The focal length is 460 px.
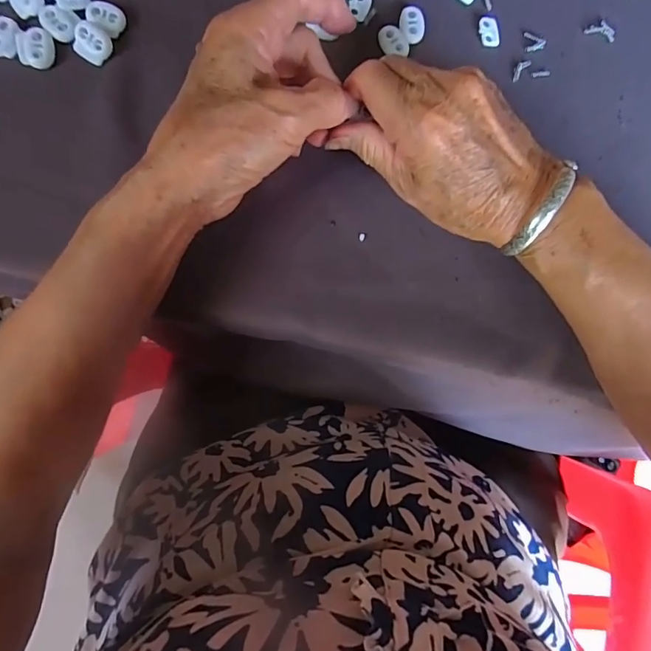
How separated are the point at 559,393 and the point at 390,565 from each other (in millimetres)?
152

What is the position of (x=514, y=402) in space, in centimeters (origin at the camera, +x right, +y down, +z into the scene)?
(12.6, 5.2, 30.8)

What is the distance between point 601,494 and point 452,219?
26.3cm

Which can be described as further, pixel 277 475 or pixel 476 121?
pixel 277 475

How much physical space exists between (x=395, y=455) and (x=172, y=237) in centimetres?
18.3

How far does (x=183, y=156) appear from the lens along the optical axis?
0.653ft

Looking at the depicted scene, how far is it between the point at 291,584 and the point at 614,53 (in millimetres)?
384

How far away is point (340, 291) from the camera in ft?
0.92

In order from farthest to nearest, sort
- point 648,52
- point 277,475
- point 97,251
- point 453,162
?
point 648,52 > point 277,475 > point 453,162 > point 97,251

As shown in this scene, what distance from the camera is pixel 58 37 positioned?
10.63 inches

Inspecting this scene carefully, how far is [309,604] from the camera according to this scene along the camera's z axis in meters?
0.20

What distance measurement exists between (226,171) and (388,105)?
0.09 metres

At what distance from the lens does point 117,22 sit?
0.27 meters

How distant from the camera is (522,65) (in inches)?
11.83

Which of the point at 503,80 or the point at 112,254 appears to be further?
the point at 503,80

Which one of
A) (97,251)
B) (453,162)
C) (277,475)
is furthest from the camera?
(277,475)

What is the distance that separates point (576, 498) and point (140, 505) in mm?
340

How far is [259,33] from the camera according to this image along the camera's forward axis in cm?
21.4

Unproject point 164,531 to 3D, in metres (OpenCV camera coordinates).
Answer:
(-0.102, 0.131, 0.294)

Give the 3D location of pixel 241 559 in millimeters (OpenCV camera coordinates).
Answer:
(-46, 127, 252)

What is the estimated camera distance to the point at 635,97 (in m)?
0.31

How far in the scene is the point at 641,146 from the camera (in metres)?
0.31

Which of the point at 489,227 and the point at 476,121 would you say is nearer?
the point at 476,121
